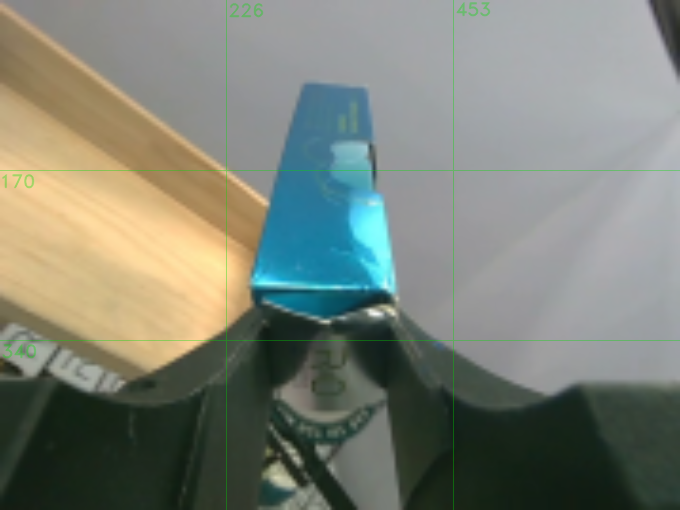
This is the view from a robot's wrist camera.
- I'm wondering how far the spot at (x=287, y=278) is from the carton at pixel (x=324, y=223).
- about 2.9 centimeters
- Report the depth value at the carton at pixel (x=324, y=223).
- about 13.6 centimeters
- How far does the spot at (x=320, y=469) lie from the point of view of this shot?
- about 81.1 centimeters
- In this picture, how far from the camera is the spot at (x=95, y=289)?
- about 26.5 centimeters
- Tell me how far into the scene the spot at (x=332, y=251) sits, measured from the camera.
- about 12.5 centimeters
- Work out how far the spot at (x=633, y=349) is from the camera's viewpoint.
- about 64.3 centimeters
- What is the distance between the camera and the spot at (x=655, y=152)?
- about 67.6 centimeters
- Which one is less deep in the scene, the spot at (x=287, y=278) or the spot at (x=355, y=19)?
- the spot at (x=287, y=278)
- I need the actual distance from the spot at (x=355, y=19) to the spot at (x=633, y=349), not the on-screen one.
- about 63.8 centimeters
